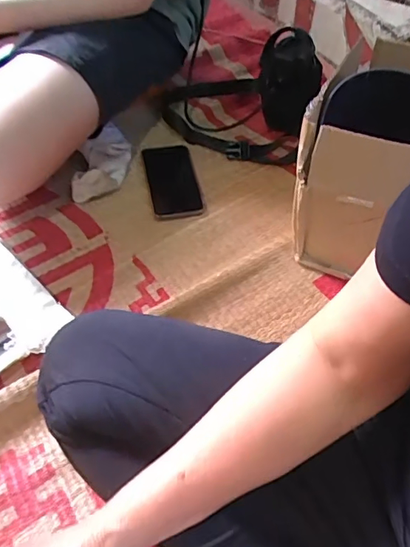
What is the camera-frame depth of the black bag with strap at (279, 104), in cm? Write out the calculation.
Edge pixels: (165, 94), (317, 93)
True size across the view: about 25.9 cm
Apparent size = sqrt((317 - 165)^2 + (94 - 93)^2) = 152 px
Focal length: about 480 px
Depth = focal length * true size / apparent size = 480 * 25.9 / 152 = 81.8 cm
